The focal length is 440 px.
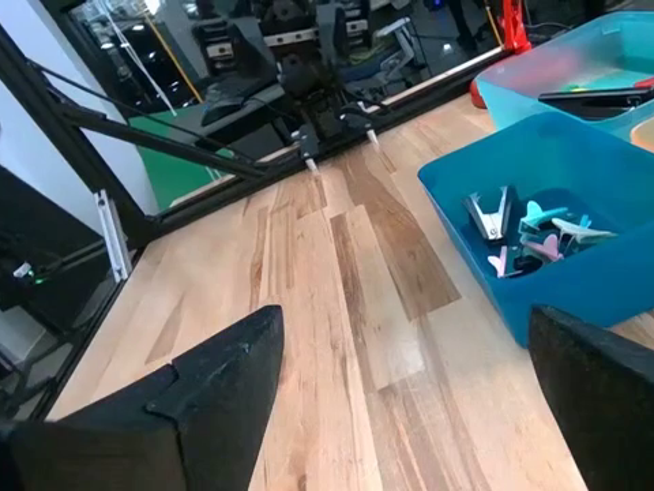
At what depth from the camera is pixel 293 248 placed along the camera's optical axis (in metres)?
0.516

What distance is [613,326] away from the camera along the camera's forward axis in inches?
9.50

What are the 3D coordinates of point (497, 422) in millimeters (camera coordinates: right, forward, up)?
(93, 232, -96)

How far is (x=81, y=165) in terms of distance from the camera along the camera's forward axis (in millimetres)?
712

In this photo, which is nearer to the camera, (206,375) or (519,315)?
(206,375)

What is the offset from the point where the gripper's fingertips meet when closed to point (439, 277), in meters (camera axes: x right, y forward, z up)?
(0.071, 0.246, -0.007)

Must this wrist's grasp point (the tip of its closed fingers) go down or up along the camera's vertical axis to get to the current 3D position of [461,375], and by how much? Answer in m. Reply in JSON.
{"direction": "down", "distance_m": 0.062}

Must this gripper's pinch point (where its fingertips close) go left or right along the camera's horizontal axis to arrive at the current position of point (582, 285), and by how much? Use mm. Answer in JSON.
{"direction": "right", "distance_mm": 112}

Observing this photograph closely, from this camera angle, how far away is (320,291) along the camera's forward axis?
0.418m

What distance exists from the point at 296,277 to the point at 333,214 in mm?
116

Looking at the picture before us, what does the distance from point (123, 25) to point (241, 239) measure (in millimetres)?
3930

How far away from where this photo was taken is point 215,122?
3.807ft

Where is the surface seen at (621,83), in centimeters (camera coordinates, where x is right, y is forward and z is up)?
(34.4, 48.0, 18.9)

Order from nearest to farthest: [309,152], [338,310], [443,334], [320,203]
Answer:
[443,334], [338,310], [320,203], [309,152]

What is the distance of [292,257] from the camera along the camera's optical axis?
0.499 meters

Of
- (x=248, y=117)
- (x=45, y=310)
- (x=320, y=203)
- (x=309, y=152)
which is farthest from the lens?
(x=45, y=310)

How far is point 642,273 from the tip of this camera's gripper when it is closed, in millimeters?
183

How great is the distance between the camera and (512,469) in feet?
0.683

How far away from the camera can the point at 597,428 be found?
0.247 feet

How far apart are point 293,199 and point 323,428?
405 mm

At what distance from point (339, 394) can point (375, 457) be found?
0.192ft

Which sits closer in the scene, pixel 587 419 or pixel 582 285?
pixel 587 419

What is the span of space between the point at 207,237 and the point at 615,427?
25.35 inches

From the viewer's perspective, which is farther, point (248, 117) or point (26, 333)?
point (26, 333)

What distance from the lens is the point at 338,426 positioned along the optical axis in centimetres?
28.1

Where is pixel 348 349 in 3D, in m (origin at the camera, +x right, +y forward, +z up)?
(0.017, 0.334, -0.079)
